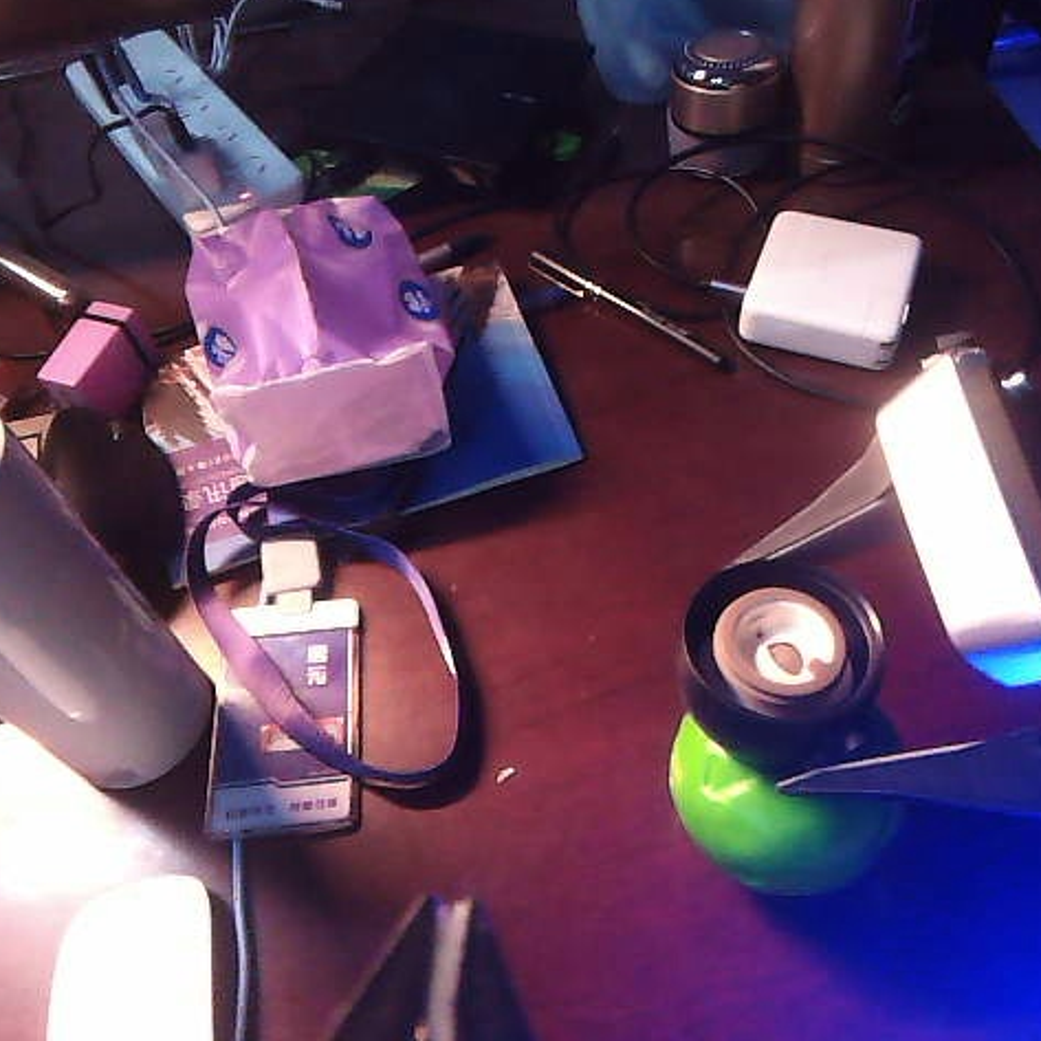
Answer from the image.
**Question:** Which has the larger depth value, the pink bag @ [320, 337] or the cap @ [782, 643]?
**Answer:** the pink bag

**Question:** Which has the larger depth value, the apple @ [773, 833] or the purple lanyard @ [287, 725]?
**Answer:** the purple lanyard

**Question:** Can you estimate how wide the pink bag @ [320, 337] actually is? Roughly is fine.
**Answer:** 12 centimeters

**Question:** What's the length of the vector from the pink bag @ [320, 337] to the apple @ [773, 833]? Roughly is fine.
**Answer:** 27 centimeters

